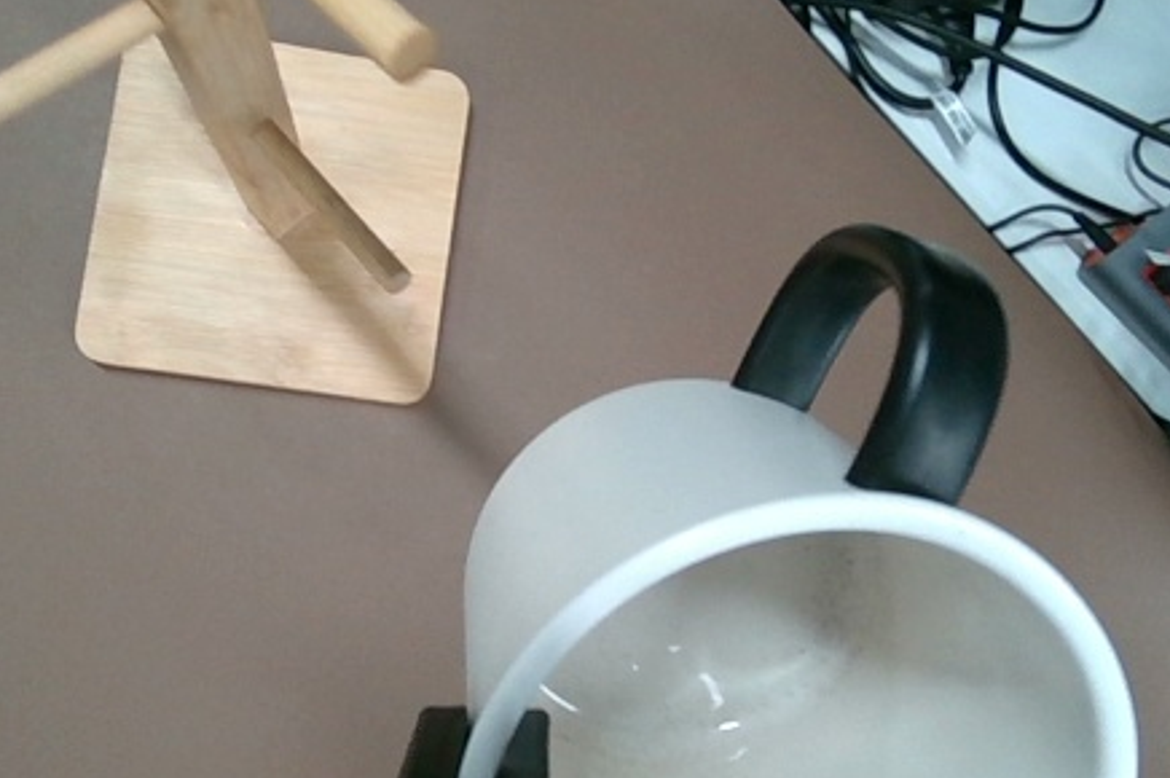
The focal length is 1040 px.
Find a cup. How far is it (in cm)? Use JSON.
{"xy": [790, 658], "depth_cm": 22.1}
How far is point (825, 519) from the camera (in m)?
0.133
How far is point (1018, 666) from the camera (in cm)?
16.6
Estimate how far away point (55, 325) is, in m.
0.473
